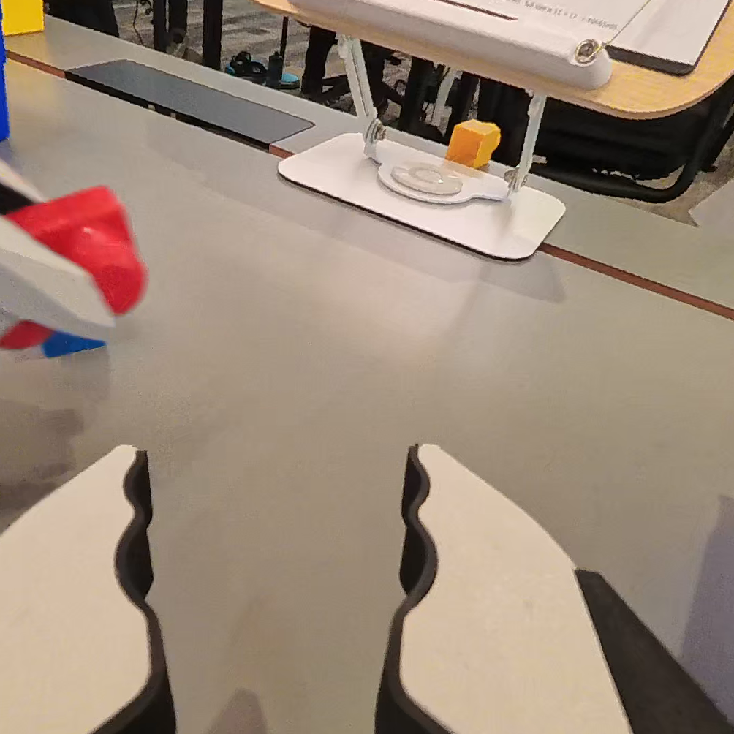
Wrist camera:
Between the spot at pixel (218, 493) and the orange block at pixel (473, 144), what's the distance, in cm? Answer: 49.7
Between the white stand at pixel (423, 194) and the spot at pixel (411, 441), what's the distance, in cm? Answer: 30.6
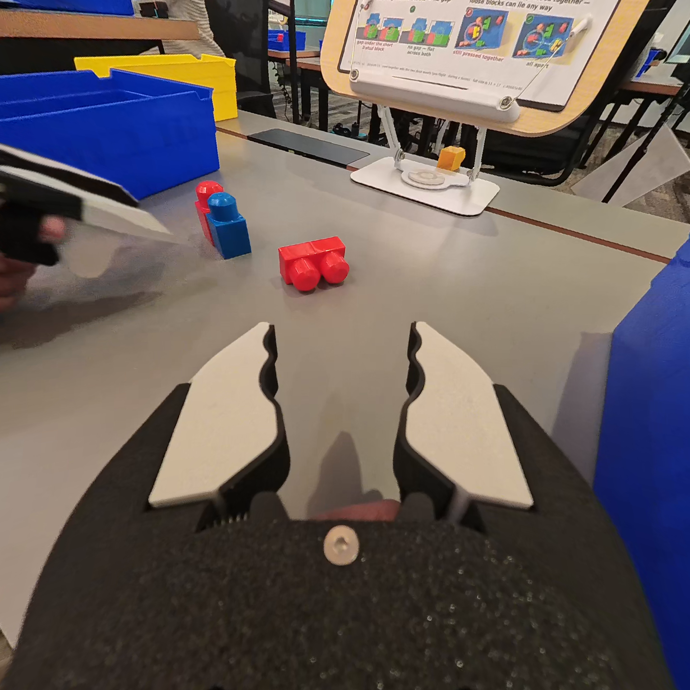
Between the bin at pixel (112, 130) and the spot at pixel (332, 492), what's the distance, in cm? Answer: 44.8
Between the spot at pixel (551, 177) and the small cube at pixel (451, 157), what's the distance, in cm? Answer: 280.3
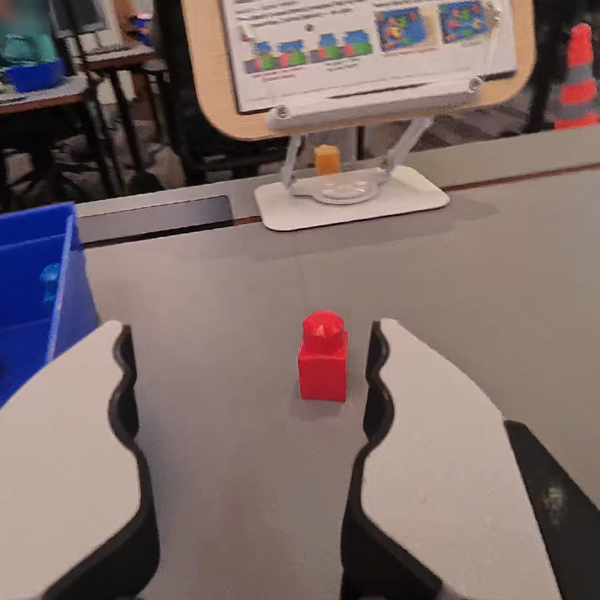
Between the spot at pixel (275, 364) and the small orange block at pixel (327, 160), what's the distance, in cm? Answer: 43.2
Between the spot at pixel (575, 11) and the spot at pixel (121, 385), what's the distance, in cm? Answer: 318.3
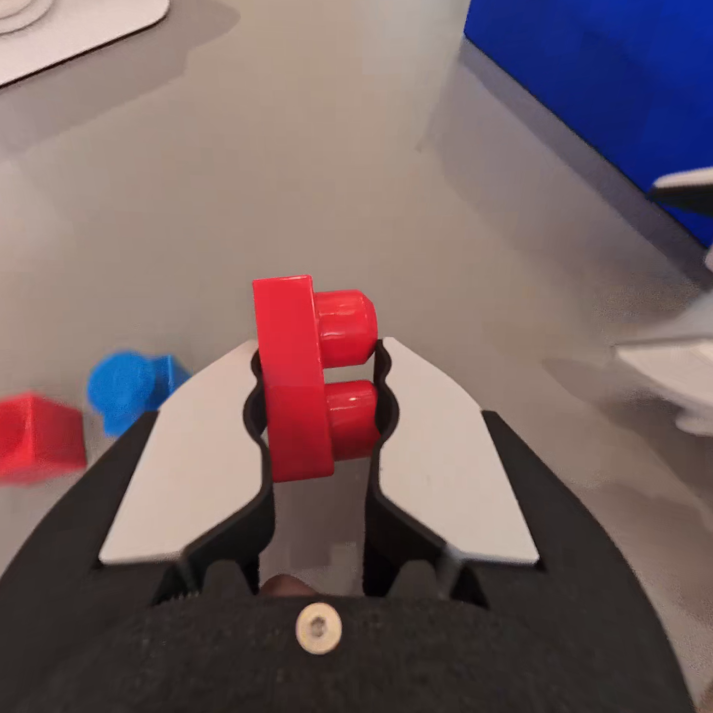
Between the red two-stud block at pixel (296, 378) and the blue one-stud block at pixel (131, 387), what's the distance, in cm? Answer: 7.7
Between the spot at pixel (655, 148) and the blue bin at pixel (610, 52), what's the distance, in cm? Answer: 6.5
